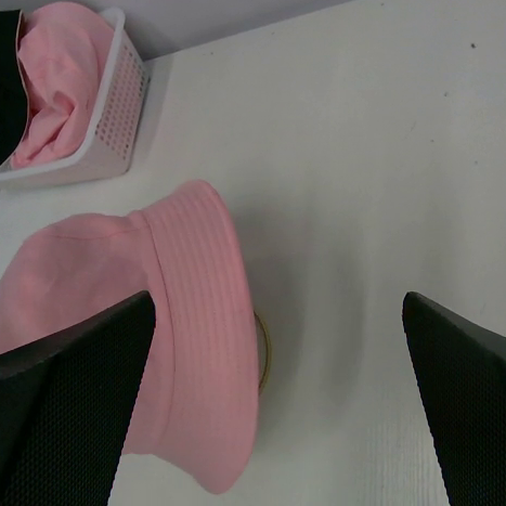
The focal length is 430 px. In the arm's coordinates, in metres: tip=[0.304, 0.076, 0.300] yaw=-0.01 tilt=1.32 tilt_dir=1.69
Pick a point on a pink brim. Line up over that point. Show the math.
Pink brim: pixel (207, 440)
Spot straight below the gripper: (421, 375)
Gap right in the picture ≈ -0.128 m
Gap up in the picture ≈ -0.052 m
Picture right, in the arm's axes = (cos(yaw), sin(yaw)) = (cos(-0.01), sin(-0.01)) = (1.000, -0.010)
Picture up, in the arm's axes = (-sin(yaw), cos(yaw)) = (0.010, 1.000)
Move = gap right · picture right + gap up · picture up = -0.128 · (1.000, -0.010) + (-0.052) · (0.010, 1.000) = (-0.129, -0.051) m
Goal = tip + move = (0.304, 0.076) + (-0.129, -0.051) = (0.175, 0.025) m
Distance to move = √((-0.129)² + (-0.051)²) = 0.139 m
Lined up before the move (within 0.02 m)? 0.139 ≥ 0.02, so no
